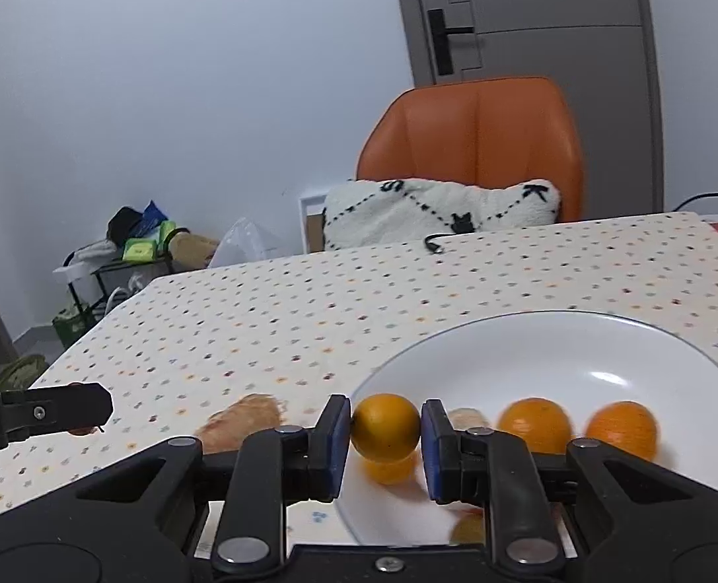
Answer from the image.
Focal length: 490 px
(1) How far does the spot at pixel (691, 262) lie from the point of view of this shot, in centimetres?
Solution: approximately 38.2 cm
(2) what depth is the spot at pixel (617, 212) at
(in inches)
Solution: approximately 64.2 in
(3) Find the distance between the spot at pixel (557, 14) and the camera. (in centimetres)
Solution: approximately 136.7 cm
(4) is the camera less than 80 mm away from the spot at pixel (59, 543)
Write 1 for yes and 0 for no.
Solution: 1
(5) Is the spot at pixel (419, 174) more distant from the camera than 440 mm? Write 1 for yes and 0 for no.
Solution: 1
